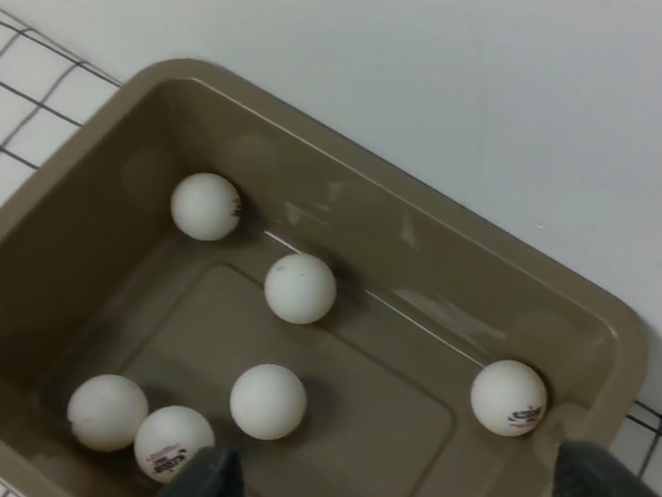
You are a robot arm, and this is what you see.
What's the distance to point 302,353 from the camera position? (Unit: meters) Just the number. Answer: 0.496
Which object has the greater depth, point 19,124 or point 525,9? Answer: point 19,124
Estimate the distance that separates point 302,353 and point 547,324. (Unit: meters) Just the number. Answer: 0.144
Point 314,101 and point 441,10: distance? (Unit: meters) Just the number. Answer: 0.130
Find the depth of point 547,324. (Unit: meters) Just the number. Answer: 0.429
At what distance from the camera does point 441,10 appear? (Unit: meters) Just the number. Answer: 0.325
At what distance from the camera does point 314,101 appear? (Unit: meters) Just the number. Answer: 0.445
